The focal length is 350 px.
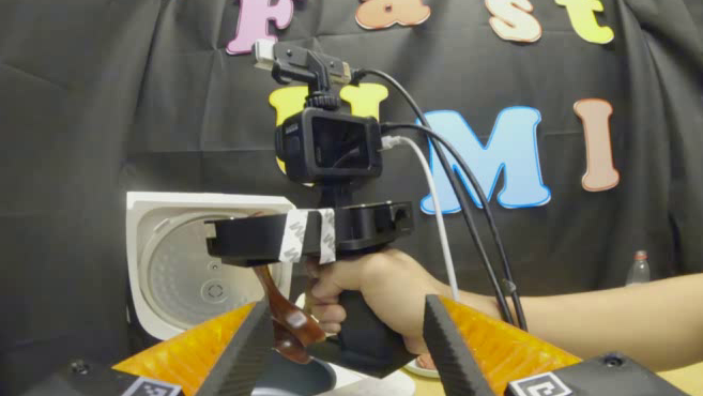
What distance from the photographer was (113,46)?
0.80m

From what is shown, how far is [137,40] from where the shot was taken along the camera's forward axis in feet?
2.98

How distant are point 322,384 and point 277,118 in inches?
32.19

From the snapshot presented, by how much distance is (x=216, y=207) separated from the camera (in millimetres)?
420

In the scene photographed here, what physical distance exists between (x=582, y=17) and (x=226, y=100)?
1323 mm

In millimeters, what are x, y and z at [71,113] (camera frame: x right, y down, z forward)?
(-778, -233, 684)

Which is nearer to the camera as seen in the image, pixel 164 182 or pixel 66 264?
pixel 66 264

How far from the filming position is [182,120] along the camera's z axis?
973 mm

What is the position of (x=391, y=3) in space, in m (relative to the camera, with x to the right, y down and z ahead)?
(0.141, -0.736, 0.973)

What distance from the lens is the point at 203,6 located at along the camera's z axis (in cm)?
102.2

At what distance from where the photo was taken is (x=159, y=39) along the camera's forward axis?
3.264ft

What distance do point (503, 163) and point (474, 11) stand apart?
602 millimetres

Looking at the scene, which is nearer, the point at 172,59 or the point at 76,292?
the point at 76,292

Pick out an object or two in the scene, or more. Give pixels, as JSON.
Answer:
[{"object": "spoon", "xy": [288, 316]}]

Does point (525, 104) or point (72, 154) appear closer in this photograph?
point (72, 154)

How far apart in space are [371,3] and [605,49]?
878 millimetres

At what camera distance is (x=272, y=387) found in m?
0.49

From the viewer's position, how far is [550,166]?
0.89m
